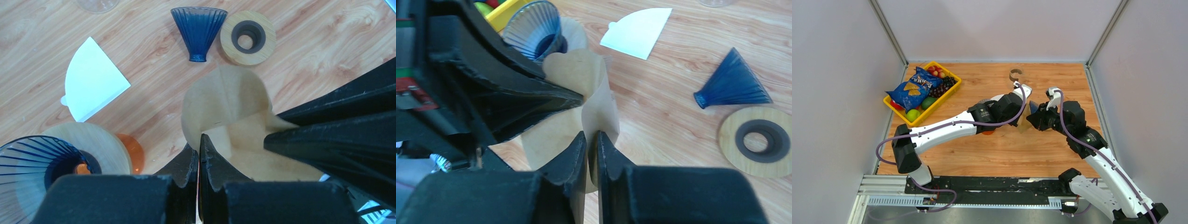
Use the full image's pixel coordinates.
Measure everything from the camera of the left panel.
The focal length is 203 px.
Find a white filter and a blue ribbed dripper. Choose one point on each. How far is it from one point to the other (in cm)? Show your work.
White filter: pixel (94, 79), depth ≈ 36.0 cm
Blue ribbed dripper: pixel (28, 161), depth ≈ 18.9 cm
Gap in the image plane ≈ 11.2 cm
Depth gap = 36.0 − 18.9 = 17.1 cm
Total distance = √(gap in the image plane² + depth gap²) = √(11.2² + 17.1²) = 20.4 cm
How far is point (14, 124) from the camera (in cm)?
34.9
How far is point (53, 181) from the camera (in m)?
0.213
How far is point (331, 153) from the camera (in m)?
0.093
